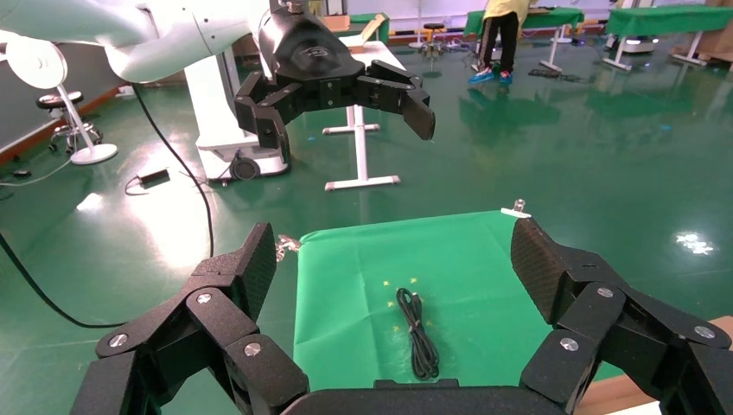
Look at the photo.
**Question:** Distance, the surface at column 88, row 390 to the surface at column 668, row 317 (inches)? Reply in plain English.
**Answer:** Between the surface at column 88, row 390 and the surface at column 668, row 317, the distance is 5.1 inches.

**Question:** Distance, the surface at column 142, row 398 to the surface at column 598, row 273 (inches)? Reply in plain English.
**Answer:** Between the surface at column 142, row 398 and the surface at column 598, row 273, the distance is 4.8 inches.

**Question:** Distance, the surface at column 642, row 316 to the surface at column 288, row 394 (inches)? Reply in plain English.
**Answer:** Between the surface at column 642, row 316 and the surface at column 288, row 394, the distance is 3.5 inches.

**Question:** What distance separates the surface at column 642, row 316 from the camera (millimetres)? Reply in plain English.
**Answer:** Looking through the camera, the surface at column 642, row 316 is about 96 millimetres away.

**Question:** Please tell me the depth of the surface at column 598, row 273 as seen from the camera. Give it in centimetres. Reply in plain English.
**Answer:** The surface at column 598, row 273 lies at roughly 11.0 centimetres from the camera.

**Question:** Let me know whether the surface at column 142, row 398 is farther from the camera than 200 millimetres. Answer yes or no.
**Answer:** No

